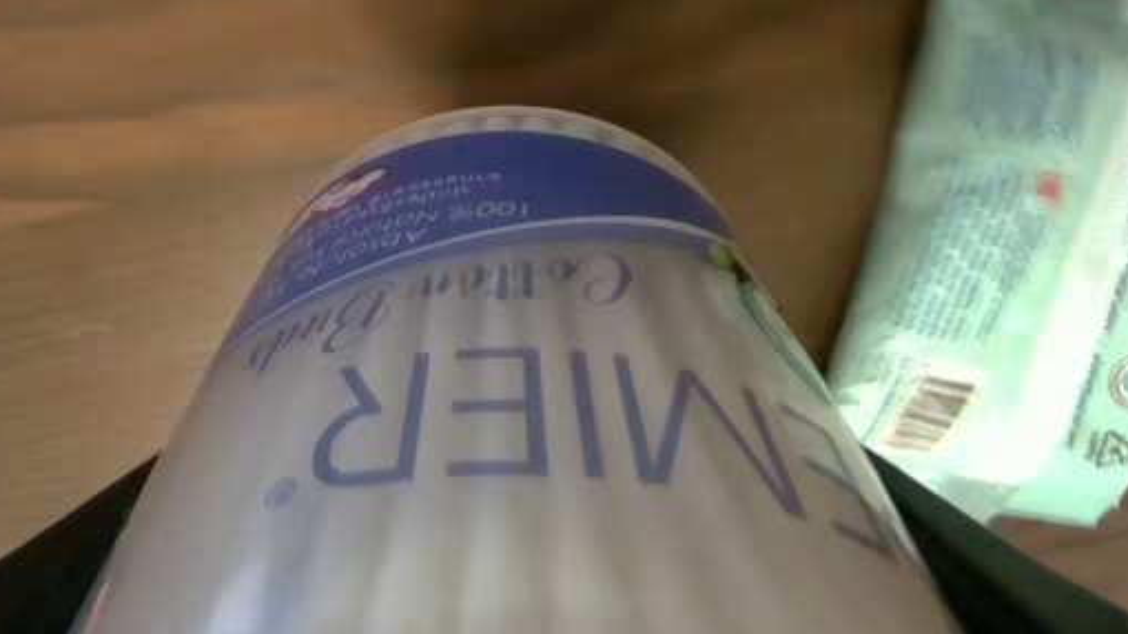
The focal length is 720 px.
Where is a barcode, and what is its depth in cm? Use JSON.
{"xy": [940, 395], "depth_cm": 17.1}
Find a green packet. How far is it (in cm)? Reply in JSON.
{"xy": [1033, 284], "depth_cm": 16.0}
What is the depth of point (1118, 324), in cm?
16.1
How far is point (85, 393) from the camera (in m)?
0.201
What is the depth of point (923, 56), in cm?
16.5
